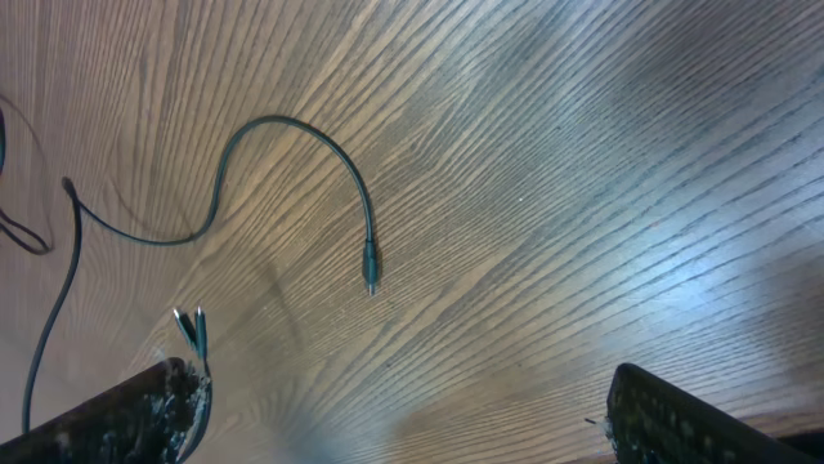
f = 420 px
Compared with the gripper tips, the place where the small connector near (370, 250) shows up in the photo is higher.
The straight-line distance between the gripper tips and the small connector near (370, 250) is 8.9 inches.
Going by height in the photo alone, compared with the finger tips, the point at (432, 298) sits higher.
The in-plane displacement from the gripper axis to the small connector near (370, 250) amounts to 1.2 inches left and 3.0 inches down.
